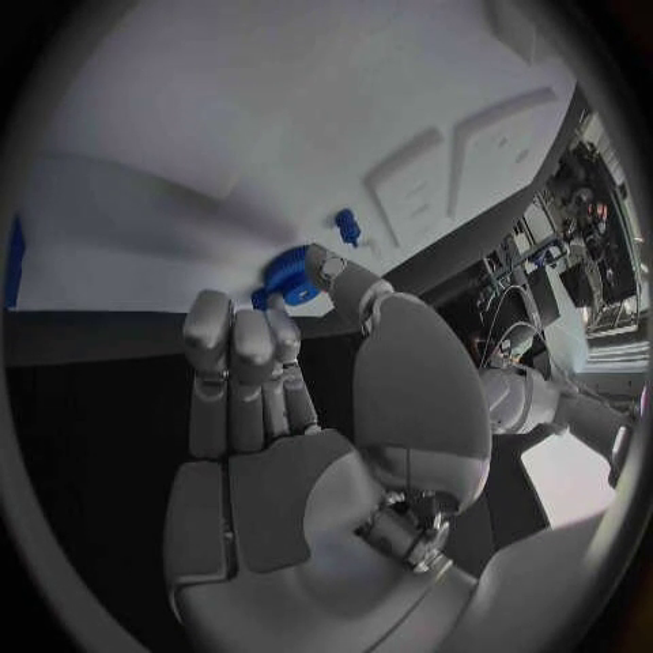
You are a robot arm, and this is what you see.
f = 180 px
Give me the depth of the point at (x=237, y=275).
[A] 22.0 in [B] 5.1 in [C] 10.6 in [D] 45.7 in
B
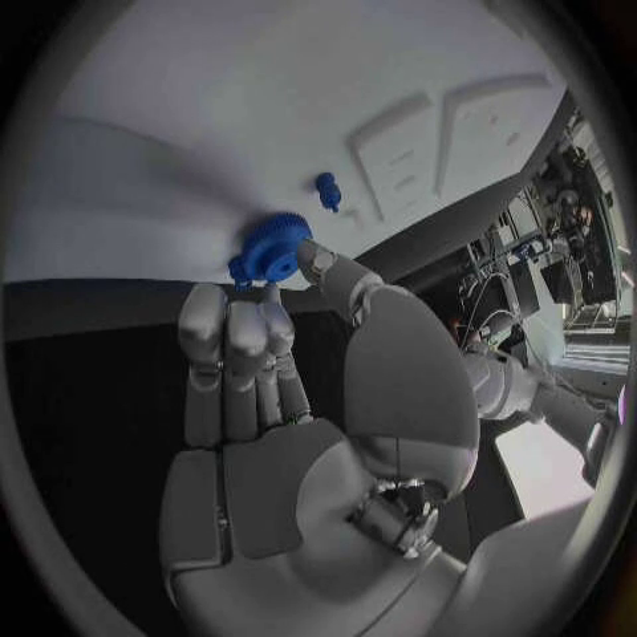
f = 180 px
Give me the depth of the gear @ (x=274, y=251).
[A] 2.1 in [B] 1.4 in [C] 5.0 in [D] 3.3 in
C
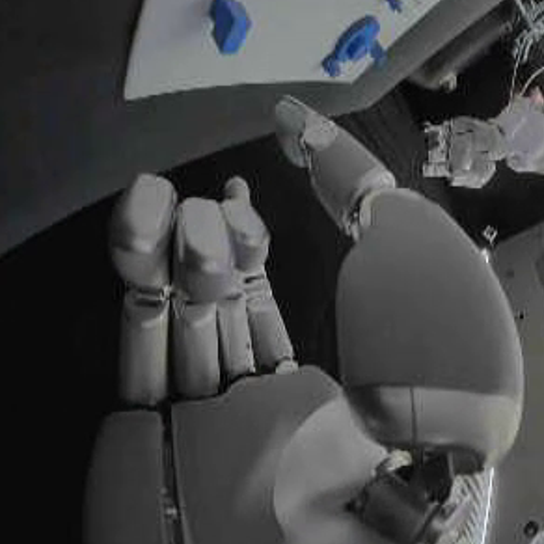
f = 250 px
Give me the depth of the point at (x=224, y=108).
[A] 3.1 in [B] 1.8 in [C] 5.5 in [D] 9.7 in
D
